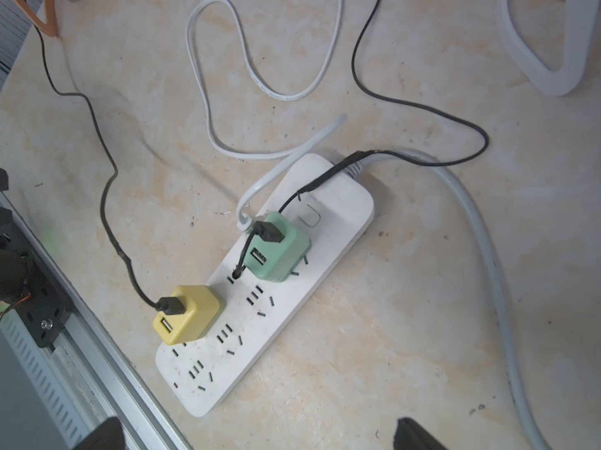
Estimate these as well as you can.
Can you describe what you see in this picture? A white power strip with a yellow and a green adapter plugged in lies on a pale, stained surface, with black and white cables around it and metal framing at the lower left.
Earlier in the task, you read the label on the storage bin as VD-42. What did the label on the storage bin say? The label on the storage bin said VD-42.
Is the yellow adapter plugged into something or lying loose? It is plugged into the power strip.
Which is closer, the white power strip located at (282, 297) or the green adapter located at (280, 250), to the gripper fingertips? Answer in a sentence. Weighing the white power strip located at (282, 297) against the green adapter located at (280, 250), the one closer to the hand is the green adapter.
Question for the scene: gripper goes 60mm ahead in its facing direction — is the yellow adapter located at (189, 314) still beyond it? yes
